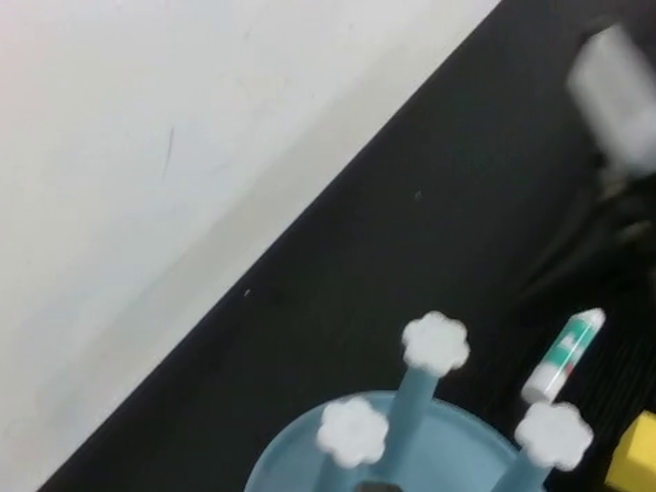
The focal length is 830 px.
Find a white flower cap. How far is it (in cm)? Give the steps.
Position in the image: (351, 432)
Edge pixels: (352, 399), (352, 467)
Apparent size = 467 − 399 = 68 px
Physical size ≈ 3.0 cm
Distance from the camera = focal length × physical size ÷ apparent size = 830 × 3.0 ÷ 68 = 36.6 cm
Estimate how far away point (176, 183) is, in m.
0.439
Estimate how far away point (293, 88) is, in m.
0.494
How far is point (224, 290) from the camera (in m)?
0.566
